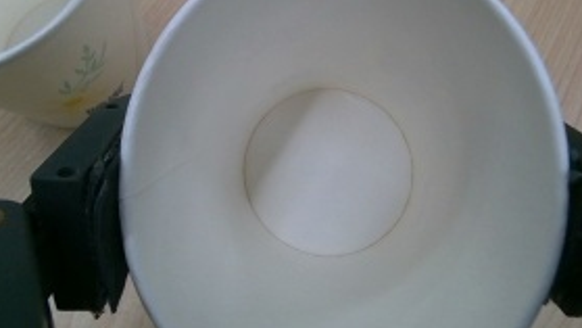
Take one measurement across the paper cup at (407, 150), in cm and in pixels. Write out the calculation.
Real size: about 7.0 cm
Edges: (122, 150), (566, 150)
Size in the image = 566 - 122 = 444 px
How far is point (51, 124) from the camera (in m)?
0.155
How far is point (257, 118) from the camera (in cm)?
12.0
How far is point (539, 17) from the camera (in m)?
0.181
